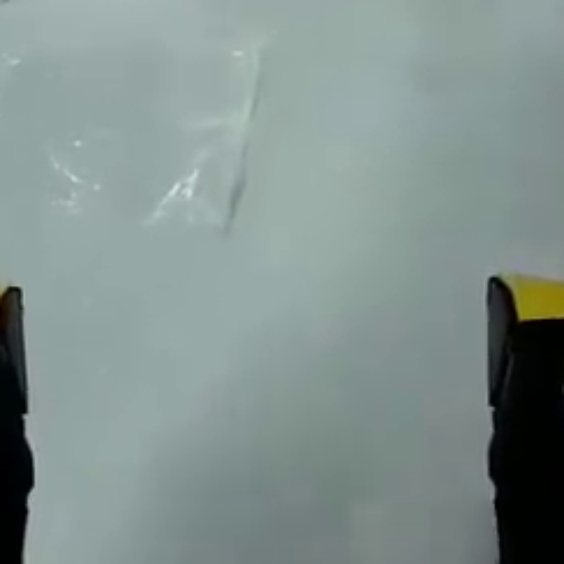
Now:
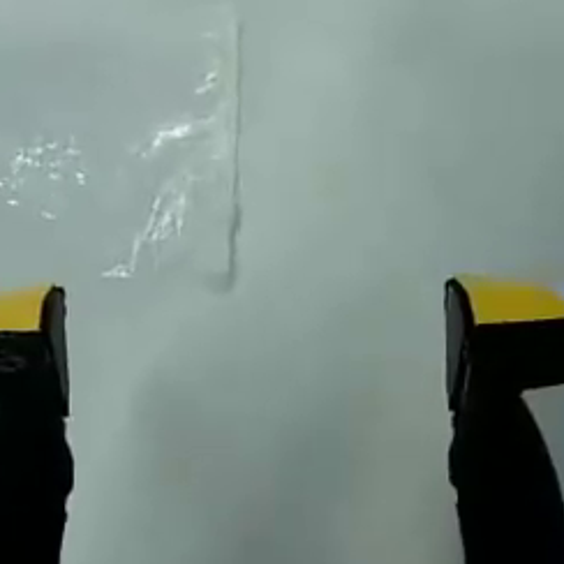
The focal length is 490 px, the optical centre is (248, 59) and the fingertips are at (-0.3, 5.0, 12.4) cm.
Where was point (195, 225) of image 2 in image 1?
[208, 214]
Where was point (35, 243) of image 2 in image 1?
[74, 221]
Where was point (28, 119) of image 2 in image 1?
[80, 120]
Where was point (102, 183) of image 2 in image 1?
[137, 177]
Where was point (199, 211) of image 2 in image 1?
[213, 203]
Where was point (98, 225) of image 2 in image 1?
[126, 214]
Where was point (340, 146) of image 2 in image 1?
[337, 154]
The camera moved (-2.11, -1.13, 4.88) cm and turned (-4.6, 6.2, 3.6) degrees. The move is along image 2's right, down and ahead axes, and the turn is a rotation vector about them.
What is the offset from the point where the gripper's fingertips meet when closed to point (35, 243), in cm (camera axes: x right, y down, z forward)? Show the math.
In image 1: (74, 221)
Lens distortion: too large to triangulate
Estimated depth: about 18.5 cm
Right of the camera: about -9.1 cm
Down from the camera: about 7.9 cm
From the fingertips = (right, down, depth) - fingertips = (-9.1, 7.9, 18.5) - (-0.3, 5.0, 12.4) = (-8.8, 2.9, 6.1) cm
Between the fingers? no
